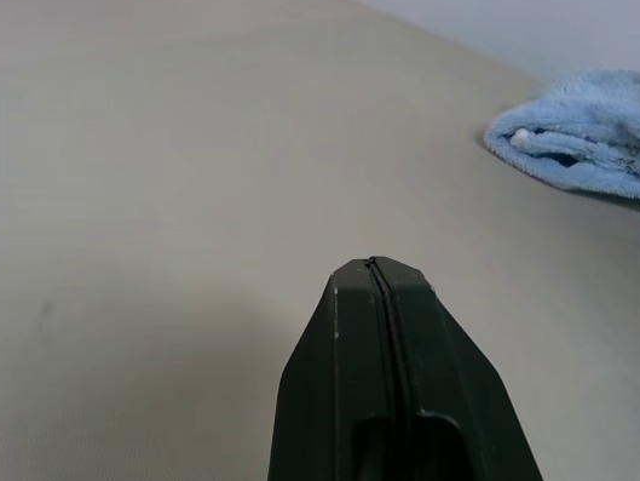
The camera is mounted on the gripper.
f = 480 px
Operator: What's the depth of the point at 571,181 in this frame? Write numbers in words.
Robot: thirty-four centimetres
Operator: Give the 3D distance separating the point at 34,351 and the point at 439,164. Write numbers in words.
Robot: twenty-six centimetres
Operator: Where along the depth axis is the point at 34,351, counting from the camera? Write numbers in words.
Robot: fifteen centimetres
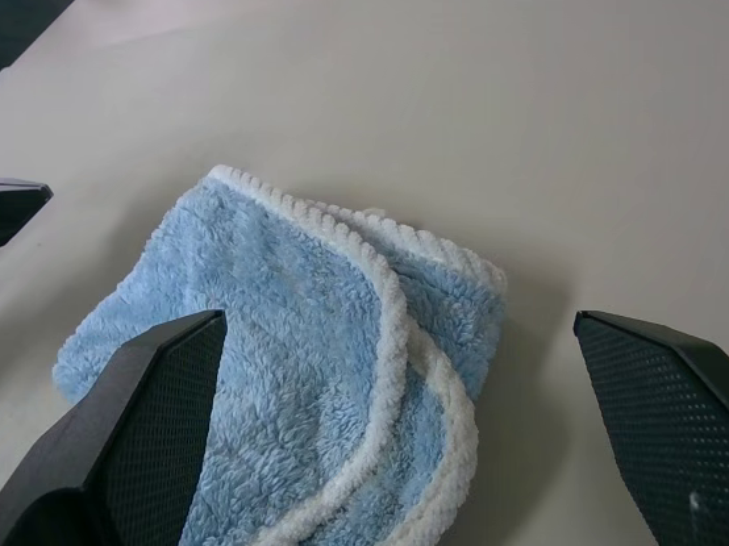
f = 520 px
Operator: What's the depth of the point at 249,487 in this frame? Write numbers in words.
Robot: thirteen centimetres
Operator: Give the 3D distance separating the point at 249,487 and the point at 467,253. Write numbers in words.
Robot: nine centimetres
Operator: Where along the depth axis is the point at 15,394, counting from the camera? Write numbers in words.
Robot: twenty-five centimetres
